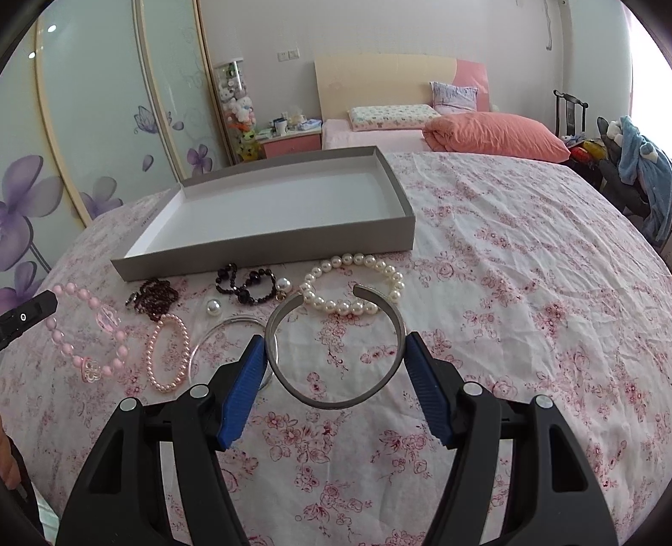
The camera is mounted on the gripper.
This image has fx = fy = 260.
Find the distance between the point at <464, 71> and the camera.
approximately 152.4 cm

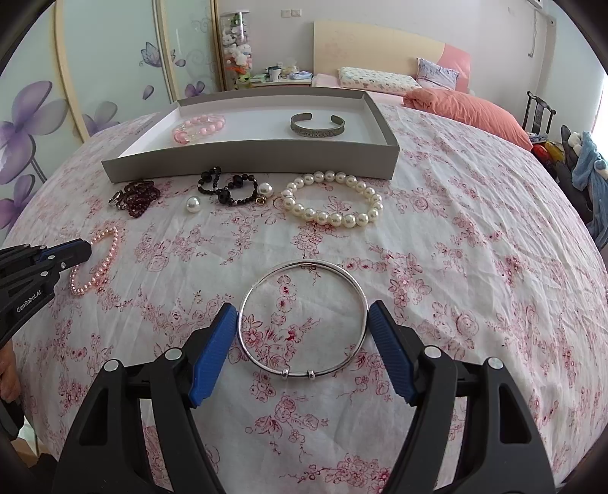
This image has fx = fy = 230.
Find the distance between the point at <304, 361> and the camera.
approximately 10.7 cm

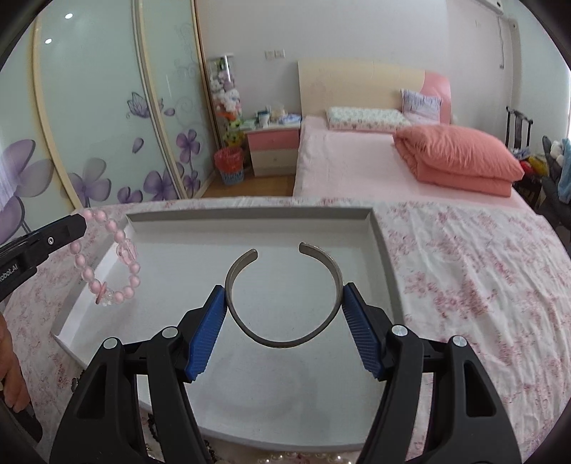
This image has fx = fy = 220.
Find the distance between the point at <369, 127> and the camera.
approximately 139.2 cm

